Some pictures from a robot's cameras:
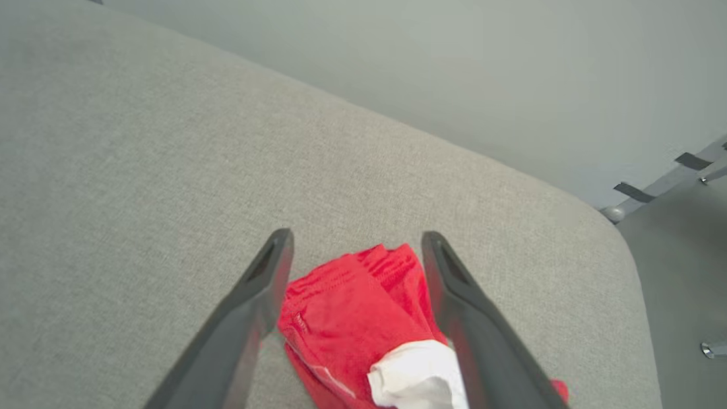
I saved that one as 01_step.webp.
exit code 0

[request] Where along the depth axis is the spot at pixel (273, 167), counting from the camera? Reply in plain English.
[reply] From the look of it, the spot at pixel (273, 167) is 312 mm from the camera.
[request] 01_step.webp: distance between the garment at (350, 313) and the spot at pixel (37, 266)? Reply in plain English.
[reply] A straight line from the garment at (350, 313) to the spot at pixel (37, 266) would be 230 mm long.
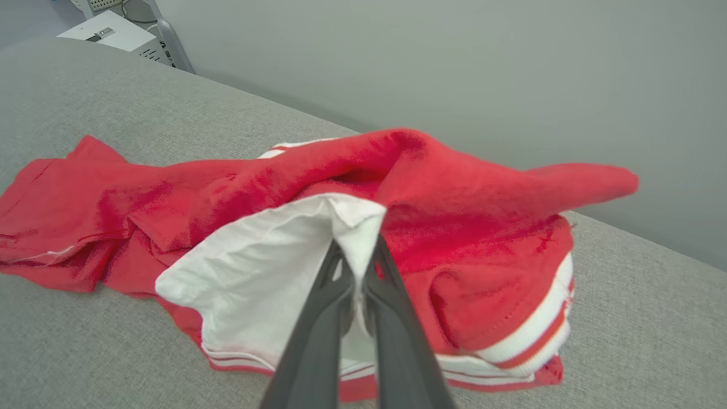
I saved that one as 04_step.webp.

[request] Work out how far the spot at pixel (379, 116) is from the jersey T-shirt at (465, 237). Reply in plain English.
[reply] The straight-line distance between the spot at pixel (379, 116) and the jersey T-shirt at (465, 237) is 466 mm.
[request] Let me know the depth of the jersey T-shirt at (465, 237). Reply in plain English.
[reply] Measured from the camera, the jersey T-shirt at (465, 237) is 115 mm away.
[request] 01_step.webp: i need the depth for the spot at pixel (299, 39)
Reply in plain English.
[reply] The depth of the spot at pixel (299, 39) is 579 mm.
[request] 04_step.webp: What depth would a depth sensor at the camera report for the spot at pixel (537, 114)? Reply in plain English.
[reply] The range from the camera to the spot at pixel (537, 114) is 415 mm.
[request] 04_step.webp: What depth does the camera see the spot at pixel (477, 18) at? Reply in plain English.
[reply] The spot at pixel (477, 18) sits 364 mm from the camera.
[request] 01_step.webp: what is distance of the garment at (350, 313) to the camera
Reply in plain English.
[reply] The depth of the garment at (350, 313) is 231 mm.
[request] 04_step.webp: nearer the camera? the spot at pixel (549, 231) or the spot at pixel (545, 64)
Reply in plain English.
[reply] Of the two, the spot at pixel (549, 231) and the spot at pixel (545, 64), the one nearest the camera is the spot at pixel (549, 231).
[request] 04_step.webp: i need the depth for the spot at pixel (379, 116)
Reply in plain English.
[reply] The range from the camera to the spot at pixel (379, 116) is 552 mm.
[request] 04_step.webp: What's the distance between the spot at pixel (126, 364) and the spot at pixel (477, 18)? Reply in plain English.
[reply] The spot at pixel (477, 18) lies at a distance from the spot at pixel (126, 364) of about 450 mm.
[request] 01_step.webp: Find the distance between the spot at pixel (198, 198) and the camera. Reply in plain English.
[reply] The spot at pixel (198, 198) sits 273 mm from the camera.
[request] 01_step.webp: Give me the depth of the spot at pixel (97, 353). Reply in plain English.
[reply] The estimated depth of the spot at pixel (97, 353) from the camera is 199 mm.
